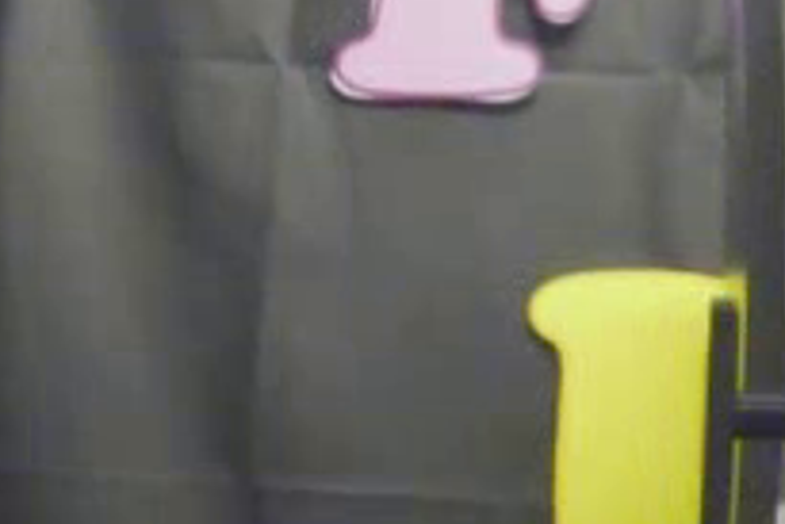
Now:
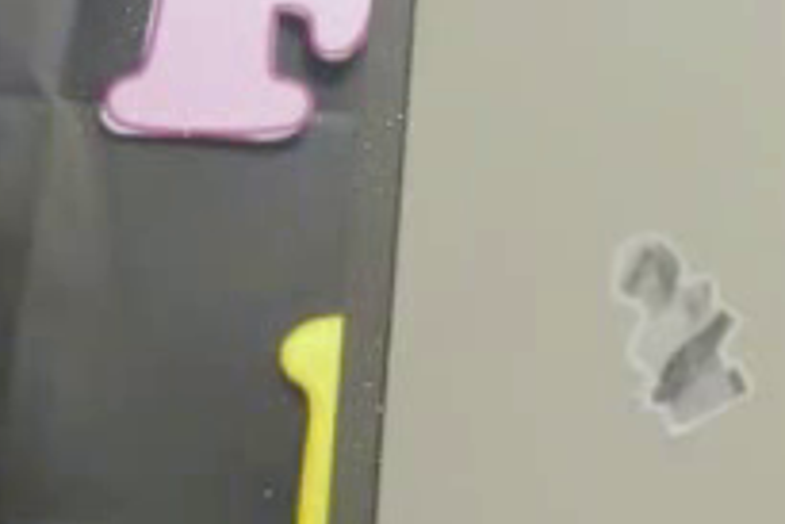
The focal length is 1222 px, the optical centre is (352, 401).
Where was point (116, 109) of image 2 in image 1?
[346, 73]
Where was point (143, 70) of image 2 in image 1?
[370, 35]
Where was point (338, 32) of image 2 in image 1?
out of view
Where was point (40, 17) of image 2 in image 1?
out of view
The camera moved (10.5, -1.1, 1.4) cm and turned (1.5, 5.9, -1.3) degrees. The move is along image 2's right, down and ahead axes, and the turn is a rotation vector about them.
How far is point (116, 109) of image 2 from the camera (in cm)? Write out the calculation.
Match in image 1: (346, 73)
Lens distortion: too large to triangulate
Depth by eye ≈ 105.9 cm
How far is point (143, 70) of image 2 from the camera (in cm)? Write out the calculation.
Match in image 1: (370, 35)
Lens distortion: too large to triangulate
Depth by eye ≈ 106.6 cm
